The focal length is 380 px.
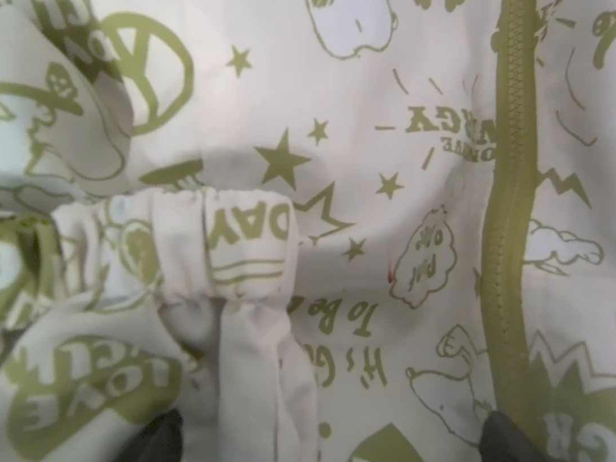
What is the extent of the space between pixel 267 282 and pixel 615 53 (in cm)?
11.8

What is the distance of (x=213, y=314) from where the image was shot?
92 mm

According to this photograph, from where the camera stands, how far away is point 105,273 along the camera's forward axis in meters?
0.085

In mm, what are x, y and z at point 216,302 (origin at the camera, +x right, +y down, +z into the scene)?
(-22, 16, 92)

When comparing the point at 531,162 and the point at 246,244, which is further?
the point at 531,162

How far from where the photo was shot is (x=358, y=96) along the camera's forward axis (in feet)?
0.380

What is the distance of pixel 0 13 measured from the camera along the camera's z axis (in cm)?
8.5

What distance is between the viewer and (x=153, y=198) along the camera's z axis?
0.088 m

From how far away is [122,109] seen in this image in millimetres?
100

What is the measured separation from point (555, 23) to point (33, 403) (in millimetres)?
179

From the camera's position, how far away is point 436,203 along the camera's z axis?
5.16 inches

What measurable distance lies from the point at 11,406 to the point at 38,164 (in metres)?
0.047

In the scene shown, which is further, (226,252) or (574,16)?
(574,16)

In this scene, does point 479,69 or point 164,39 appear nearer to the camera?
point 164,39

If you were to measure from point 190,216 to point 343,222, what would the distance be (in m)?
0.048

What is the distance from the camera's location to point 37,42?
0.289 ft

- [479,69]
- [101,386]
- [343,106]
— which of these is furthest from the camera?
[479,69]

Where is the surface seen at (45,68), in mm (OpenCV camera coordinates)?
(-60, -35, 88)

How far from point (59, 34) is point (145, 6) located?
0.024 meters

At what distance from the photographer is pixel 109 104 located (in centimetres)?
10.0

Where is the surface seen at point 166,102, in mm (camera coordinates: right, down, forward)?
(-35, -30, 94)

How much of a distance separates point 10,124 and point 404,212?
0.104 m

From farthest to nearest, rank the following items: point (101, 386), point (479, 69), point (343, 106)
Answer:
1. point (479, 69)
2. point (343, 106)
3. point (101, 386)
